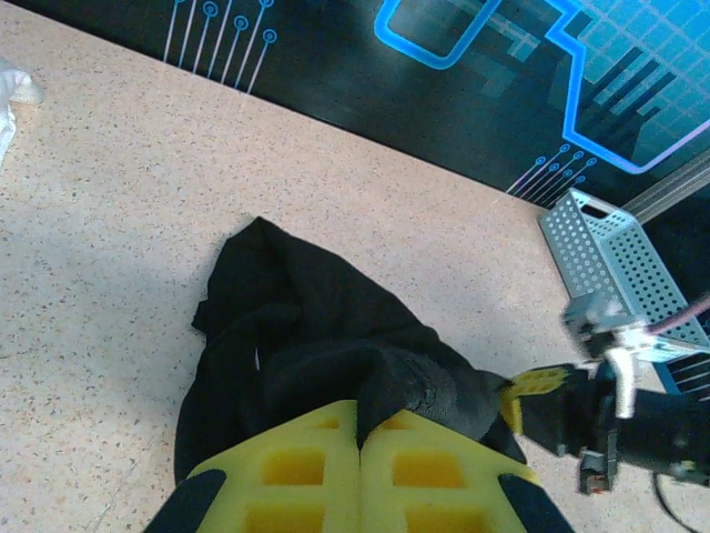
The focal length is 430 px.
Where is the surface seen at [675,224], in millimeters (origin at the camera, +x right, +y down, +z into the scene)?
(612, -78, 817)

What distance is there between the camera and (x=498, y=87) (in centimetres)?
63.0

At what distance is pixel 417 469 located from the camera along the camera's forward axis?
0.234ft

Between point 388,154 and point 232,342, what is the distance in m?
0.430

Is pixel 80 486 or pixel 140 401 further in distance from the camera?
pixel 140 401

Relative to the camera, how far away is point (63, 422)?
29.6cm

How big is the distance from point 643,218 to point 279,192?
0.751 m

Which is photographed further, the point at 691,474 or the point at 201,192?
the point at 201,192

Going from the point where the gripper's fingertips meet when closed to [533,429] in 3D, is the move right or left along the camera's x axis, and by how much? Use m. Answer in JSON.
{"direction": "right", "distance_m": 0.144}

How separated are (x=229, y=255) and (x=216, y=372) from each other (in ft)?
0.397

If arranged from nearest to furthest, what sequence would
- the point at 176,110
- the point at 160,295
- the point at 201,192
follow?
the point at 160,295, the point at 201,192, the point at 176,110

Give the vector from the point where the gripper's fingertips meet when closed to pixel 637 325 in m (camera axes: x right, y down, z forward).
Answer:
(0.190, 0.006, 0.197)

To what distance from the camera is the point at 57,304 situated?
0.335m

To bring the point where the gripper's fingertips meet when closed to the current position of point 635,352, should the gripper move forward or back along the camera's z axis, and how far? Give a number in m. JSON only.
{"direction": "forward", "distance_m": 0.198}

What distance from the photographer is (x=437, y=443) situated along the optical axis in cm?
7.1

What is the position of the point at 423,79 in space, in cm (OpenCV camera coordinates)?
(9.7, -26.4, 60.8)

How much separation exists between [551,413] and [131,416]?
0.319 m

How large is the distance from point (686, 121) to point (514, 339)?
0.494 m

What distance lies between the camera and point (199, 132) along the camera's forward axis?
0.509 metres

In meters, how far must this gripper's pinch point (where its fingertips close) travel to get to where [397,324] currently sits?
0.400

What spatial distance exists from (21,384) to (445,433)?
336 mm

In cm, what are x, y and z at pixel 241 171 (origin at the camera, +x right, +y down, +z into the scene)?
(-13.4, -11.1, 50.9)

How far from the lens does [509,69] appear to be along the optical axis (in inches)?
23.99

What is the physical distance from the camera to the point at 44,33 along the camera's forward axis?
18.64 inches

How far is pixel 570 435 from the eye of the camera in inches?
13.16

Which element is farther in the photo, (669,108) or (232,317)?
(669,108)

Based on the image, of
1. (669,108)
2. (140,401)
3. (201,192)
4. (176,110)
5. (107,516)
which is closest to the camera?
(107,516)
